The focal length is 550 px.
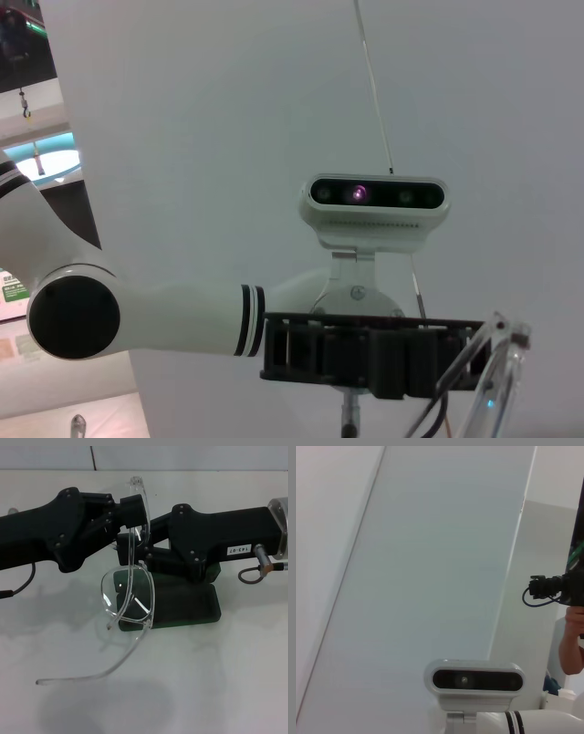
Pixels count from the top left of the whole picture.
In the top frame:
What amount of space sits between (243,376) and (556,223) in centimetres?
41.8

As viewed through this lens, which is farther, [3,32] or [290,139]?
[3,32]

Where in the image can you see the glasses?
[493, 373]

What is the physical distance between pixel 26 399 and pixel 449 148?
11.113ft

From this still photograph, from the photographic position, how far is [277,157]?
66.0 centimetres

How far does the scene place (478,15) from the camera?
60.7cm

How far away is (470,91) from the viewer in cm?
62.3

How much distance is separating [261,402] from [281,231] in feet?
0.721

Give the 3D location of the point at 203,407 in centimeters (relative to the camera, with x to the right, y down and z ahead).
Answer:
(-11.9, 23.6, 70.1)

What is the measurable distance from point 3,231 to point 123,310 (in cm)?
10.5

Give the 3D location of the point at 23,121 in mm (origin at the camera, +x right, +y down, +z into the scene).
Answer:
(-1767, -636, 3600)

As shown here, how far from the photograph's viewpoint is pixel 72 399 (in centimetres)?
326.0

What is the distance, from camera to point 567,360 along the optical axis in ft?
2.218

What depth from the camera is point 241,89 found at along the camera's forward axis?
25.65 inches

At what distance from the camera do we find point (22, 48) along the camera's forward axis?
370.6cm

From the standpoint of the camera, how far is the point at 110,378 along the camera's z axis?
324.5cm

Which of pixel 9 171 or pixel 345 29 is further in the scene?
pixel 345 29

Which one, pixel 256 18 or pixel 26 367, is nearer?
pixel 256 18
